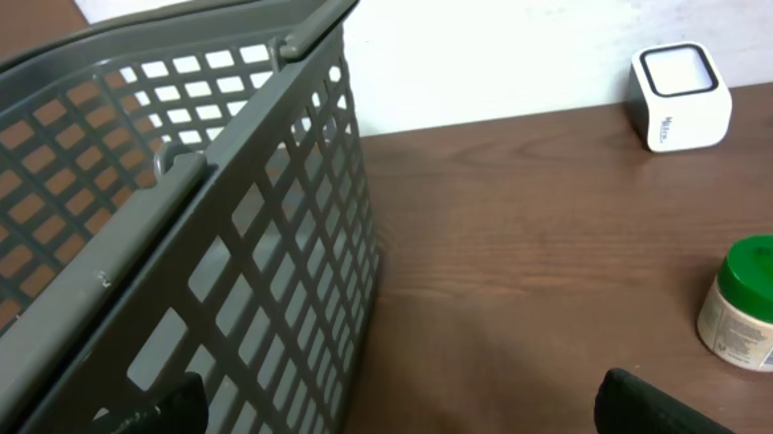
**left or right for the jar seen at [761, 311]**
right

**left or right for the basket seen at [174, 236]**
left

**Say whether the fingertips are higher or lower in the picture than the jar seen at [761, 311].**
Lower

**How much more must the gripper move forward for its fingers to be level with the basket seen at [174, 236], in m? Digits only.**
0.040

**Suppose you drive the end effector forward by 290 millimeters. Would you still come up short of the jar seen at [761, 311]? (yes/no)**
No

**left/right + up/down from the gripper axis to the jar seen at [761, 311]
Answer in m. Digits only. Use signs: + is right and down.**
0.240, 0.095

